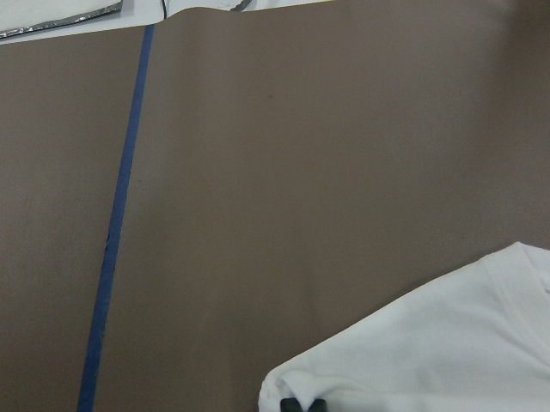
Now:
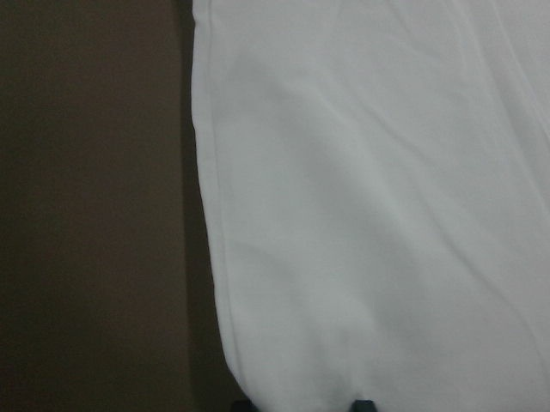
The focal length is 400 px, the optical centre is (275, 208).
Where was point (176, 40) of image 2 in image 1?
out of view
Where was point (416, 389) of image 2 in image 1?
out of view
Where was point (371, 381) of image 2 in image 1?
out of view
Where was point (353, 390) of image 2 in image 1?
out of view
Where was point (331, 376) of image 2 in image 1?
out of view
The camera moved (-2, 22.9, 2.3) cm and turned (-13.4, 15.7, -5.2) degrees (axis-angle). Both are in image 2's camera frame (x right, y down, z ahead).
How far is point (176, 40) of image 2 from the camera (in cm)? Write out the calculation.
In image 1: out of view, so can't triangulate
Estimated depth: about 19.1 cm
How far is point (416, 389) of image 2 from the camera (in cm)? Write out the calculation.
In image 1: out of view, so can't triangulate
Estimated depth: about 16.3 cm
